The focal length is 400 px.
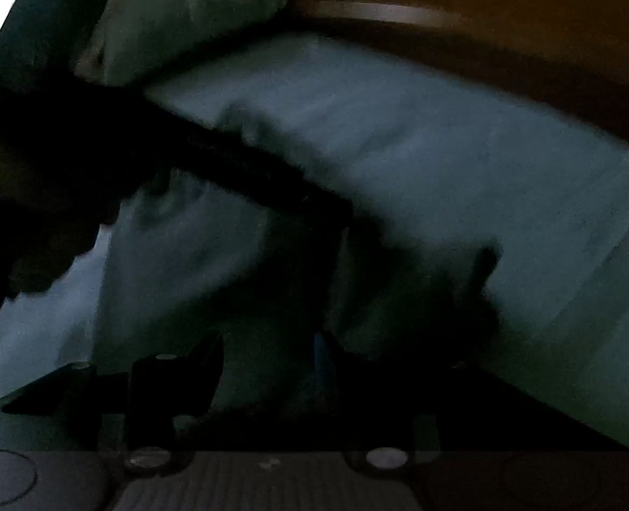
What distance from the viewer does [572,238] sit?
196 millimetres

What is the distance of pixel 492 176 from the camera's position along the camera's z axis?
25.1cm

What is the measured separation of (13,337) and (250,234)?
0.21 m

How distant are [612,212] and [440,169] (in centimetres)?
12.6

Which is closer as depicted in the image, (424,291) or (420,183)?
(424,291)

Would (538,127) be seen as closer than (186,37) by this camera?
Yes

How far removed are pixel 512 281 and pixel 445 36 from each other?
0.33 meters

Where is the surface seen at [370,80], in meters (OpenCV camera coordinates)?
(0.068, -0.200, 0.428)

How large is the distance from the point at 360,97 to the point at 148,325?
314 millimetres

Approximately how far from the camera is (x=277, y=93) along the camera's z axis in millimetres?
462

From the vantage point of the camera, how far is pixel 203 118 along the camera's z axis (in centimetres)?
46.2

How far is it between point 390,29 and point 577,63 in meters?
0.28

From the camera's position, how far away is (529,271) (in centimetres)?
19.0

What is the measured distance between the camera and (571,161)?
9.57 inches

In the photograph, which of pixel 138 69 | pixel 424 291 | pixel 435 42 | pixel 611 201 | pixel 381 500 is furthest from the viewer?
pixel 138 69

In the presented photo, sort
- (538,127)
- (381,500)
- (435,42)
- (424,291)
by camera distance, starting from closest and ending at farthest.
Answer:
(381,500), (424,291), (538,127), (435,42)

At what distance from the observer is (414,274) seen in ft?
0.59

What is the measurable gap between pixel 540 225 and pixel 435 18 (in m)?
0.31

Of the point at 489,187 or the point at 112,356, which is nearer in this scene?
the point at 112,356

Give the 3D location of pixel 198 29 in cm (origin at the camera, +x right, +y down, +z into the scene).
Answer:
(-22.8, -46.9, 70.9)

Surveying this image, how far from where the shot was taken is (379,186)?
0.27 meters

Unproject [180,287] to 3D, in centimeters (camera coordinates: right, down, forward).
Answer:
(-7.1, 1.7, 20.4)

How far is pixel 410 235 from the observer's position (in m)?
0.23
